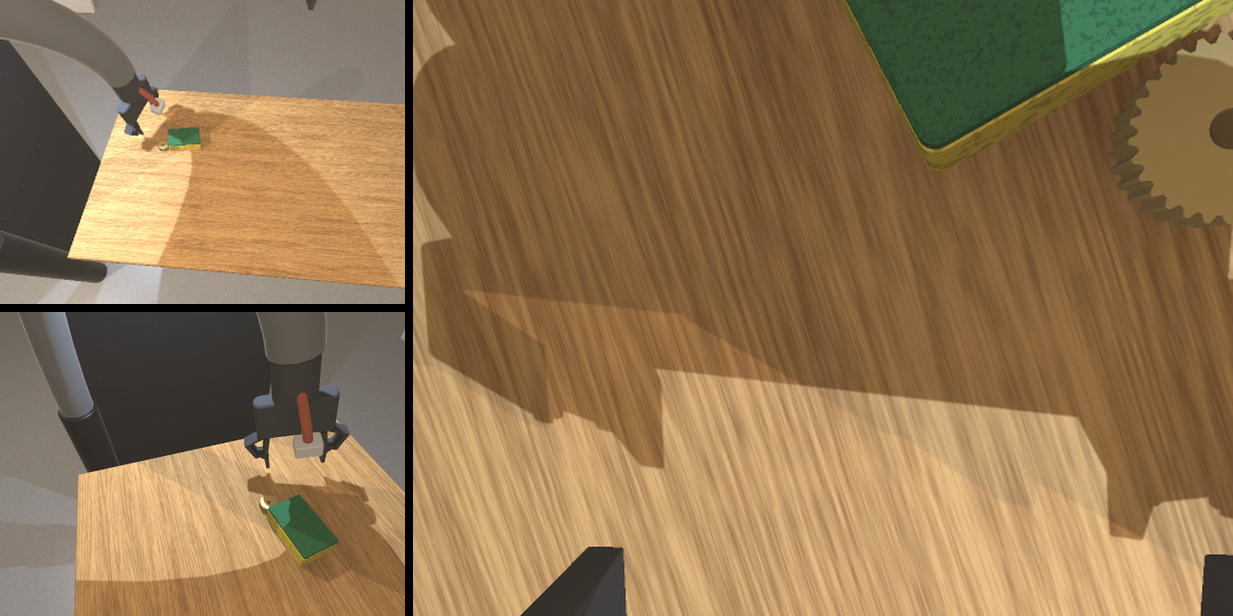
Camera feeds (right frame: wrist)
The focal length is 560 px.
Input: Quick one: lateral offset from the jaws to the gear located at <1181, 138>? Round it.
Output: 5 cm right, roughly.
